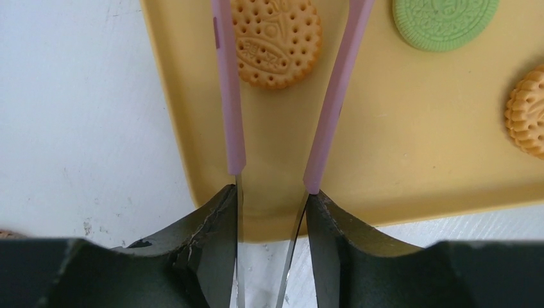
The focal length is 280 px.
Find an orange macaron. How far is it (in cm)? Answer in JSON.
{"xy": [276, 41], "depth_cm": 12.7}
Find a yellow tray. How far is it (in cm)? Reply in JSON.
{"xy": [385, 161], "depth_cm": 14.5}
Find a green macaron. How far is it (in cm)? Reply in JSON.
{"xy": [445, 22], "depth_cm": 12.7}
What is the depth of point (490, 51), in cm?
13.0
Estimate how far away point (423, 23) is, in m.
0.128
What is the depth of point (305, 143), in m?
0.148
